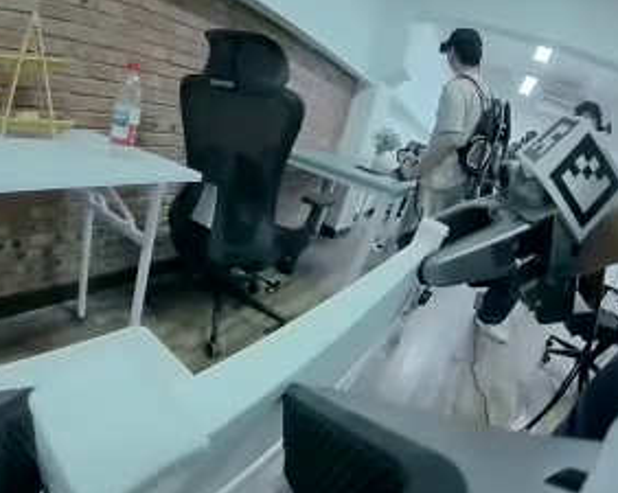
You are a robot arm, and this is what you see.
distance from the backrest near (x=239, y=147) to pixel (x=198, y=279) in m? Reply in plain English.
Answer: Between the backrest near (x=239, y=147) and pixel (x=198, y=279), the distance is 0.92 m.
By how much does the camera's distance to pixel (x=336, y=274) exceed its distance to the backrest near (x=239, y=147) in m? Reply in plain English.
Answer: The difference in camera distance, pixel (x=336, y=274) minus the backrest near (x=239, y=147), is 1.52 m.
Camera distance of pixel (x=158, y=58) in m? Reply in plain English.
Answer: Pixel (x=158, y=58) lies at roughly 1.09 m from the camera.
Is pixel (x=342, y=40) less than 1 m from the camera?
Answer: no
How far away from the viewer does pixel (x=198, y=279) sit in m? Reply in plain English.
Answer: The range from the camera to pixel (x=198, y=279) is 1.72 m.
